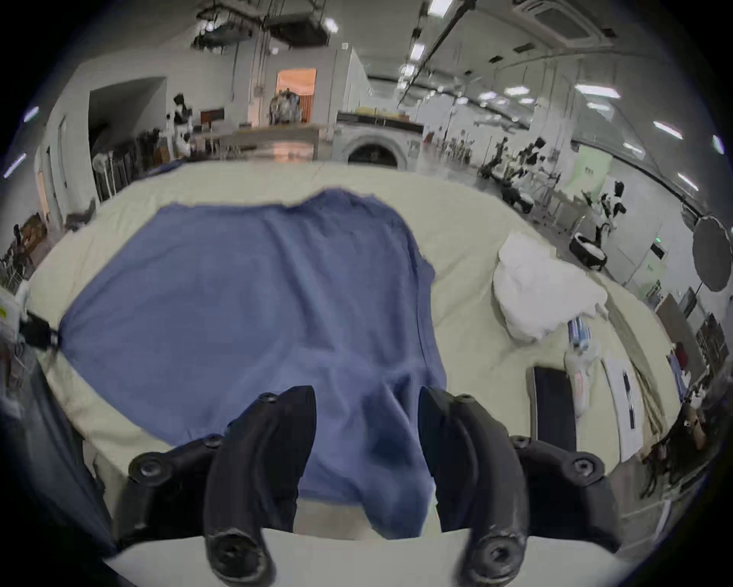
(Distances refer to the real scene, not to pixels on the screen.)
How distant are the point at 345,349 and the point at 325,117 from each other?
21.317ft

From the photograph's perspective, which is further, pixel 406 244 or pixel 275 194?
pixel 275 194

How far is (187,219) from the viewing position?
0.37 meters

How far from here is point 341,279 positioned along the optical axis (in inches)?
11.90

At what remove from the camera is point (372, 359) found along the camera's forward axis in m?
0.22

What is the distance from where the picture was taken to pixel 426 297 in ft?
0.92

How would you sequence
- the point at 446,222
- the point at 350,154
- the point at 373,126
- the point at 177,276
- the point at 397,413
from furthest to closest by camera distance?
1. the point at 350,154
2. the point at 373,126
3. the point at 446,222
4. the point at 177,276
5. the point at 397,413

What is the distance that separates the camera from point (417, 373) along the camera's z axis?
200mm

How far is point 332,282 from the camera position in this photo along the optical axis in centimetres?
29.6

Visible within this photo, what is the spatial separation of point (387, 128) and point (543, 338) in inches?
55.33

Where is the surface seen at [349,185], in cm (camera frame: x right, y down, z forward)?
(-4.9, -31.4, 58.4)

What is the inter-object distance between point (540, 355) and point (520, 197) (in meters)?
4.14

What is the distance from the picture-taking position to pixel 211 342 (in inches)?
8.03

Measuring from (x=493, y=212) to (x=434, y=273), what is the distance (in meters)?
0.55

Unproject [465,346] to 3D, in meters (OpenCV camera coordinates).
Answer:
(0.120, 0.063, 0.241)

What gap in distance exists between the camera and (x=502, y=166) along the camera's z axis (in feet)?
15.74

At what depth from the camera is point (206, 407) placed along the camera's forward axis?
0.15m

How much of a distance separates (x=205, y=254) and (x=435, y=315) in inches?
14.98

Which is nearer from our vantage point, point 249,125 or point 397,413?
point 397,413

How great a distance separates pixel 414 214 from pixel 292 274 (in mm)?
334

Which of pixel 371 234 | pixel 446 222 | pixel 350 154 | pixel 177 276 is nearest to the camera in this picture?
pixel 177 276

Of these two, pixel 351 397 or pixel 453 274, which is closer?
pixel 351 397

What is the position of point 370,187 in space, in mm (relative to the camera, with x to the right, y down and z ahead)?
(12, -311, 592)
